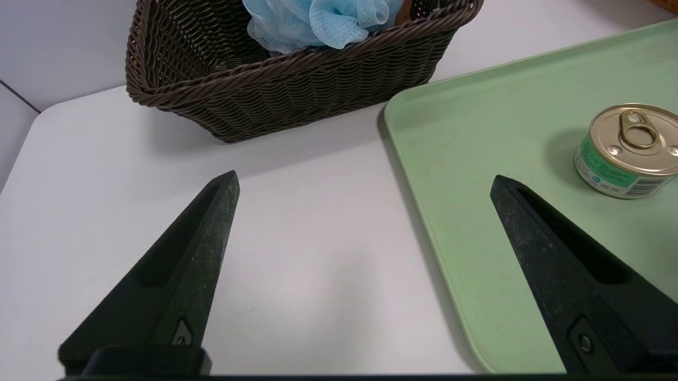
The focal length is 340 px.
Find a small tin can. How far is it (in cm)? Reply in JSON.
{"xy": [630, 151], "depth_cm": 23.8}
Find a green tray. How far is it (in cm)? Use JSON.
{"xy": [476, 158], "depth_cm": 29.8}
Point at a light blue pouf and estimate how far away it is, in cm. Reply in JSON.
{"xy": [318, 18], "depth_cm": 23.9}
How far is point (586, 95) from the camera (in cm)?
31.5
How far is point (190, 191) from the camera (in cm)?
33.4
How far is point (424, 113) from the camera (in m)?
0.335
